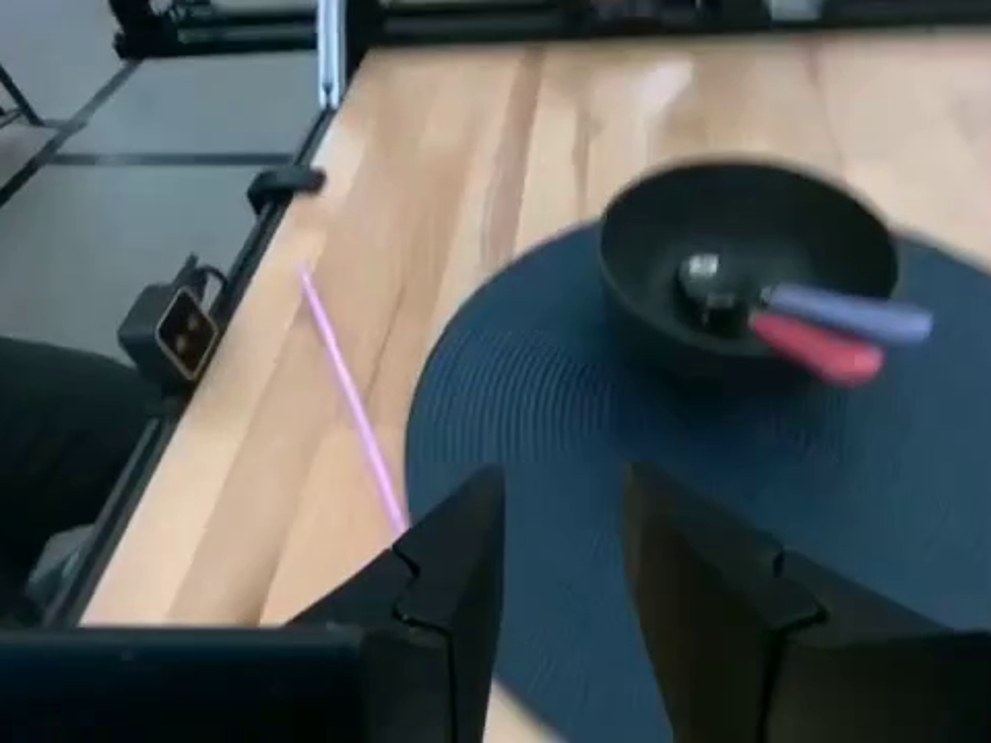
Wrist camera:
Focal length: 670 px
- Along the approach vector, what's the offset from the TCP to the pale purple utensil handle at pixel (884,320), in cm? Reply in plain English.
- The remaining forward travel before the fingers are even with the pale purple utensil handle at pixel (884,320) is 16.9 cm.
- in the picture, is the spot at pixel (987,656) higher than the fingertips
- No.
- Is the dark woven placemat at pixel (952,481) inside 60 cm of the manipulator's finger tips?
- yes
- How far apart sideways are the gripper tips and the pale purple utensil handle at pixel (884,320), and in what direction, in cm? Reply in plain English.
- The lateral offset of the pale purple utensil handle at pixel (884,320) from the gripper fingertips is 15.0 cm to the right.
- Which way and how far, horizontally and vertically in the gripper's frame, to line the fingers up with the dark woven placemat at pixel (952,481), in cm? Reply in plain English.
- To center the dark woven placemat at pixel (952,481) on the tool axis, the gripper moves 21.1 cm to the right and 10.6 cm down.
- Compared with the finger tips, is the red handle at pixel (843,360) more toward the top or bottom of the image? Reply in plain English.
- The red handle at pixel (843,360) is nearer the top of the image than the finger tips.
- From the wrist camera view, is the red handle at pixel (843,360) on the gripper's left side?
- no
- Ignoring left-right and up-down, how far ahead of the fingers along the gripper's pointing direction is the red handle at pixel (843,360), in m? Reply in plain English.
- In the gripper's forward direction, the gap from the tips to the red handle at pixel (843,360) measures 0.136 m.
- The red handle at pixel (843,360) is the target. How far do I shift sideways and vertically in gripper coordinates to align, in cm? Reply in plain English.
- In gripper coordinates, pointing the fingers straight at the red handle at pixel (843,360) calls for a shift of 11.7 cm to the right and 2.5 cm down.
